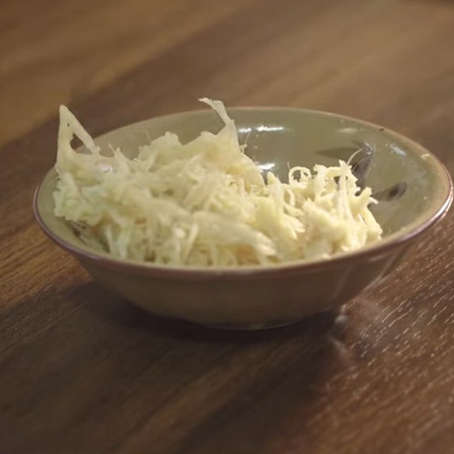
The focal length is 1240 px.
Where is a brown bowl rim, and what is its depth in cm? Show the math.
Pixel: (257, 268)
Edges: (58, 245), (453, 197)
Span in the image = sqrt((453 - 58)^2 + (245 - 197)^2) = 398 px
True span: about 10.7 cm
Depth = focal length * true span / span in the image = 1240 * 10.7 / 398 = 33.3 cm
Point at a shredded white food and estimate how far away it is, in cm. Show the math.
Pixel: (205, 202)
Edges: (58, 182), (380, 227)
Span in the image = sqrt((380 - 58)^2 + (227 - 182)^2) = 325 px
True span: about 9.5 cm
Depth = focal length * true span / span in the image = 1240 * 9.5 / 325 = 36.2 cm
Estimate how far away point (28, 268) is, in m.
0.414
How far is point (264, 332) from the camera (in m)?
0.369
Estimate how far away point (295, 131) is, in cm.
42.8
